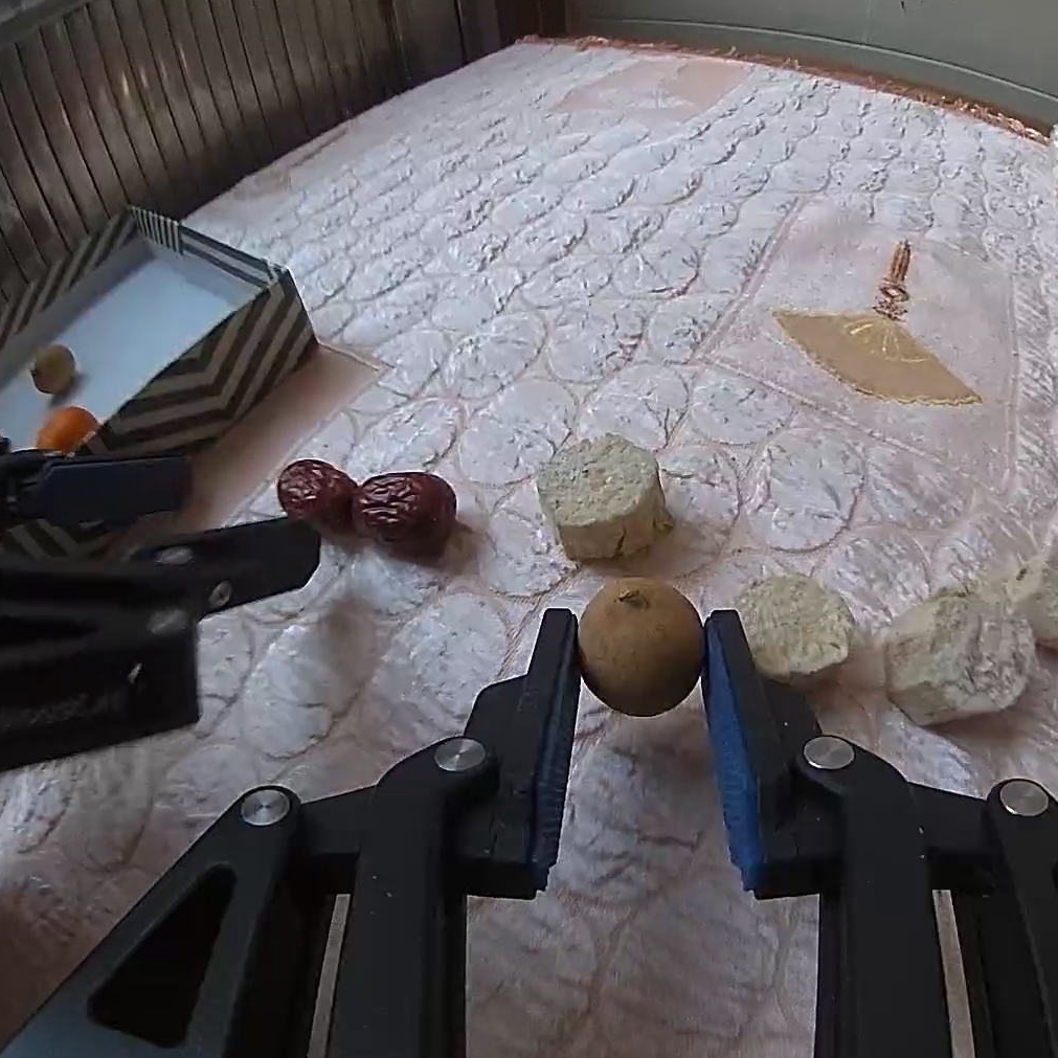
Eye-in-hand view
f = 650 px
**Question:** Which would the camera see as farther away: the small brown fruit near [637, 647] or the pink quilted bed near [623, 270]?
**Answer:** the pink quilted bed

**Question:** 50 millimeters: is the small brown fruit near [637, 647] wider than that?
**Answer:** no

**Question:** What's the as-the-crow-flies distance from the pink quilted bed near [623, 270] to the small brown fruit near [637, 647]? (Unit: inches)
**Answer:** 6.8 inches

